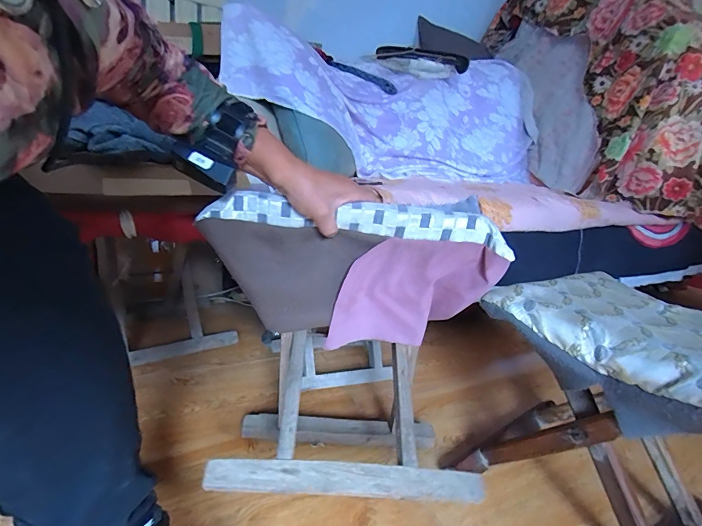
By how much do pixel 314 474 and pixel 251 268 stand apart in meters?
0.251

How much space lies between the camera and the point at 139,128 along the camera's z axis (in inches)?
29.97

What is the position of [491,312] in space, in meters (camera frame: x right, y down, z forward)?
(0.187, 0.066, 0.495)

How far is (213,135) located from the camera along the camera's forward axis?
41.0 centimetres

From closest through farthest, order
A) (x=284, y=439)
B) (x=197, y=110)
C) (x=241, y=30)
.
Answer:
(x=197, y=110) < (x=284, y=439) < (x=241, y=30)

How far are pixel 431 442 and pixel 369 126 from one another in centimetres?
95.1

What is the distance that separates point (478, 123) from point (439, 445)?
127.4 centimetres

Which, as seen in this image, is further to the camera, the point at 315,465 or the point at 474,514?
the point at 474,514

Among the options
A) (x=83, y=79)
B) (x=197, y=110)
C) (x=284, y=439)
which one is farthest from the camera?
(x=284, y=439)

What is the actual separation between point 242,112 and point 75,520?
1.324 feet

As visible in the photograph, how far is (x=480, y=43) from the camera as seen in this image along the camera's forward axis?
1882 mm

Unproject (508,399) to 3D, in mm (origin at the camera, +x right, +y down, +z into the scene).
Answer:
(334, 291, 791)

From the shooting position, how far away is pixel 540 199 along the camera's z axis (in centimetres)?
112.0

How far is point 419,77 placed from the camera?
1390 millimetres

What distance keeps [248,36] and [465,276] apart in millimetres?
802

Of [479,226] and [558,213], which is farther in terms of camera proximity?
[558,213]

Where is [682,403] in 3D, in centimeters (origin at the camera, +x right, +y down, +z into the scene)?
(31.1, 13.2, 35.0)

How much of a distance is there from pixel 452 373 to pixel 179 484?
0.602 metres

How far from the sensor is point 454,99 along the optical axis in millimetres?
1477

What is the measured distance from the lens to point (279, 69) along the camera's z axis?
0.911 meters

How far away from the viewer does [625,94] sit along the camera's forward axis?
4.423 ft

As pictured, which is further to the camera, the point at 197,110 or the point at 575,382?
the point at 575,382

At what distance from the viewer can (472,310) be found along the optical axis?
1302 mm
